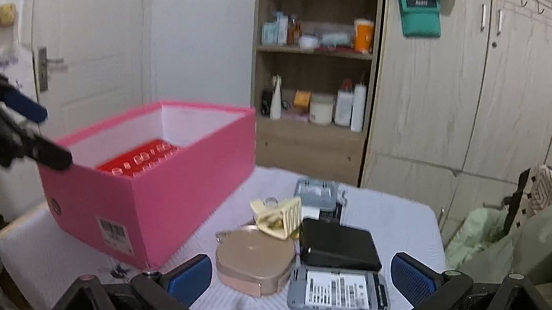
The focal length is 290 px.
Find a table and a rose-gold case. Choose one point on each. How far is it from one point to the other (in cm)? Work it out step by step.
Table: at (395, 217), depth ≈ 42.5 cm
Rose-gold case: at (254, 266), depth ≈ 27.1 cm
Difference across the image ≈ 19.0 cm
Depth difference = 42.5 − 27.1 = 15.4 cm
Distance = √(difference across the image² + depth difference²) = √(19.0² + 15.4²) = 24.5 cm
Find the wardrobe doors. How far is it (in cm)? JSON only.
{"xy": [497, 76], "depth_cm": 84.4}
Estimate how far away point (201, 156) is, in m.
0.310
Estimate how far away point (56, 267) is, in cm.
24.3
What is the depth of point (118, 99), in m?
1.429
